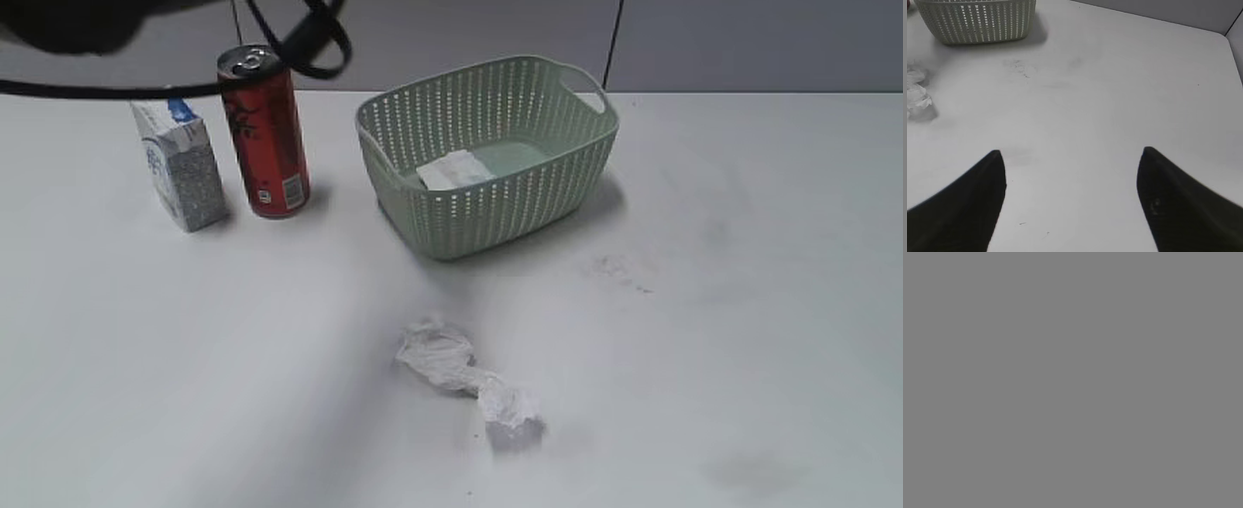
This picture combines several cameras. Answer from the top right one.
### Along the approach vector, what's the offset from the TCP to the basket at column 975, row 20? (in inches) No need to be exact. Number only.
15

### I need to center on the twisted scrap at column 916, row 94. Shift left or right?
left

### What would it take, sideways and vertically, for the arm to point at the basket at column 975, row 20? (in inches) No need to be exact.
left by 6; up by 2

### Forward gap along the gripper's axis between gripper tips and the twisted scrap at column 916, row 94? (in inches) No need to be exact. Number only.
10

